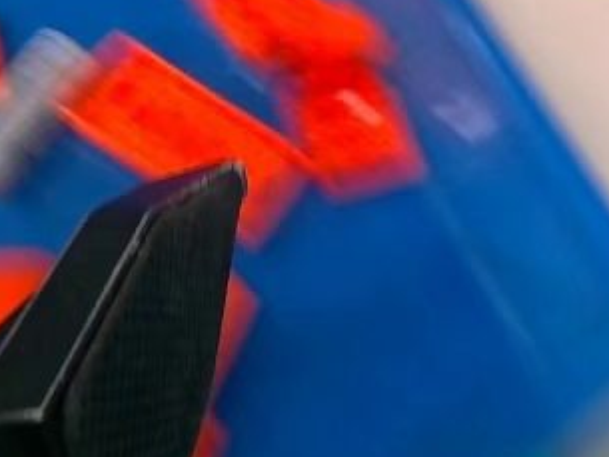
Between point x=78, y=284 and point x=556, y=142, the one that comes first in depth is point x=78, y=284.
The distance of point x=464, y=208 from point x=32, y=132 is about 124 mm.
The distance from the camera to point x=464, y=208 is 236 mm.
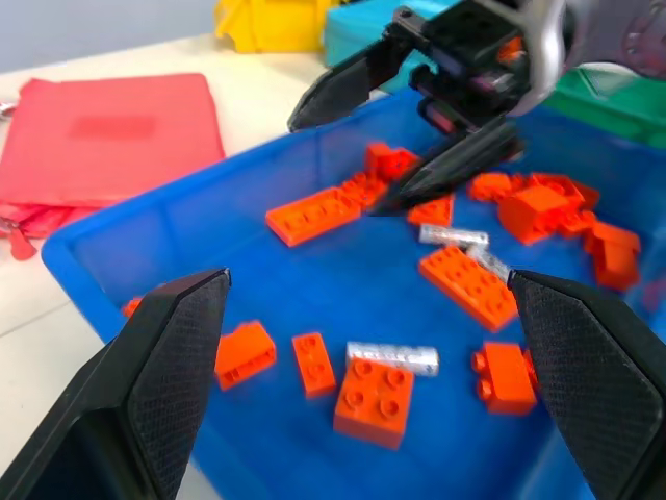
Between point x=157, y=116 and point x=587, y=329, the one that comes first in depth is point x=587, y=329.
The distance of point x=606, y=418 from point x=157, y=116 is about 406 mm.
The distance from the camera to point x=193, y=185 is 230 mm.
